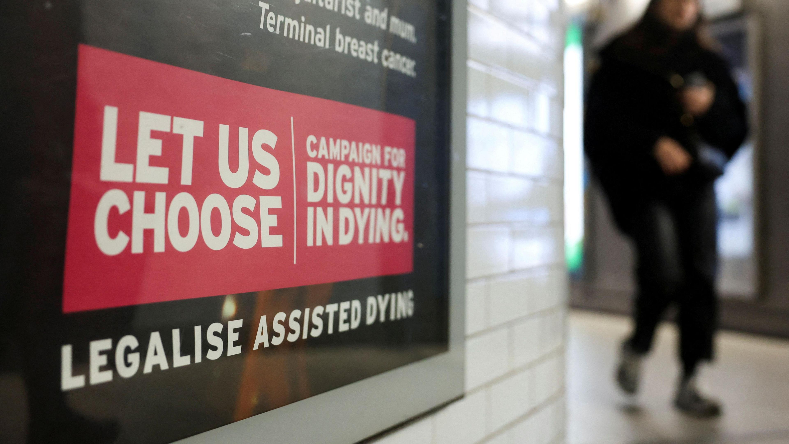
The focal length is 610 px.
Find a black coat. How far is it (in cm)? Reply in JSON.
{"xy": [652, 116], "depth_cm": 250.0}
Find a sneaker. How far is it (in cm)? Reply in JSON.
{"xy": [629, 370], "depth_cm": 241.8}
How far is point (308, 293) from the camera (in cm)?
104.7
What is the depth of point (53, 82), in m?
0.856
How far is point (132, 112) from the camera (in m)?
0.899
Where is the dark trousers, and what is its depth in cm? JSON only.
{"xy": [678, 271], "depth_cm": 235.2}
